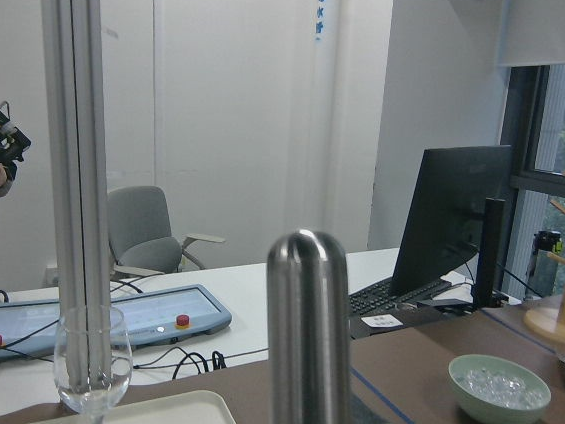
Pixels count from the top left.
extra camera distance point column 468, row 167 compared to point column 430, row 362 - 0.266 m
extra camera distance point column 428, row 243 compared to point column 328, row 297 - 0.900 m
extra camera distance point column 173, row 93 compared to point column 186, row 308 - 1.454 m
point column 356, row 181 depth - 2.525 m
